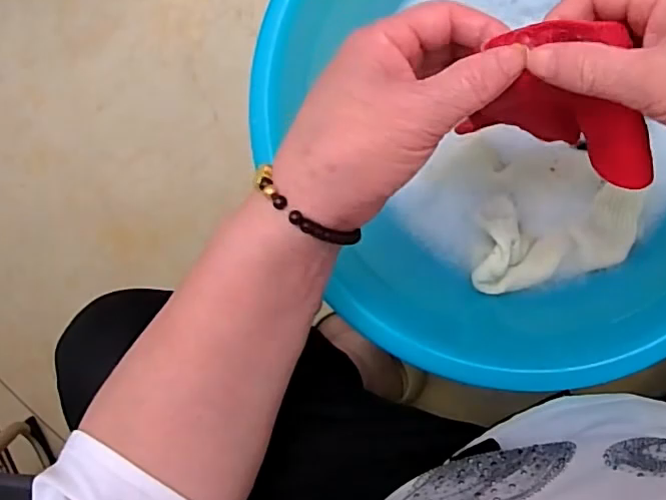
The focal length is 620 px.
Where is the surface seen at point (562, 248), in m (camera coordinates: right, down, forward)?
(0.177, 0.000, 0.460)

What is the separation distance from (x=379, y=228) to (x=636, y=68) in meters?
0.290

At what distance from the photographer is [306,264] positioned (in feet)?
0.889

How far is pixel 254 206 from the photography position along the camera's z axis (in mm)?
257

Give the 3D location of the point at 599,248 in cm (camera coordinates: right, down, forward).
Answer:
(20.5, 0.2, 45.1)

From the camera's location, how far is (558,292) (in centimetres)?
45.0

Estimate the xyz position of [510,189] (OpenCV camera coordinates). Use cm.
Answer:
(13.9, -4.7, 47.2)

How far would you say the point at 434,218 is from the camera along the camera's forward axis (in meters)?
0.494

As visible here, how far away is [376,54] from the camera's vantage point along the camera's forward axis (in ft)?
0.822

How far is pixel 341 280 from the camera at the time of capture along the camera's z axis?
407 millimetres

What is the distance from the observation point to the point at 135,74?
0.807m

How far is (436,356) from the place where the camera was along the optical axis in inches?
15.01

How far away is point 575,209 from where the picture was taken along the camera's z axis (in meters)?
0.459
